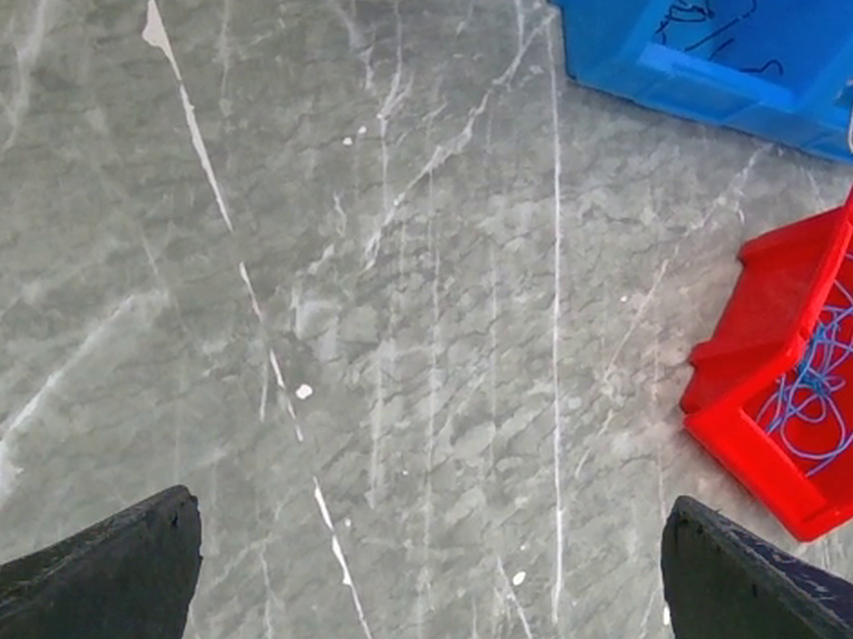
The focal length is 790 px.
(1) Measured only along the gripper's pointing direction, how far away from the fingertips is the red bin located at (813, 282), in metres?
Solution: about 0.25 m
(2) left/right distance from the fingertips to the red bin
In metres, please.
Solution: 0.20 m to the right
